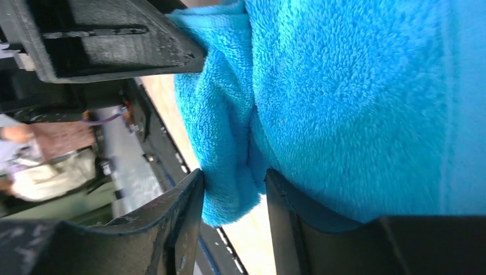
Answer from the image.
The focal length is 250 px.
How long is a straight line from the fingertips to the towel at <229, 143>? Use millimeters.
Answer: Estimated at 24 mm.
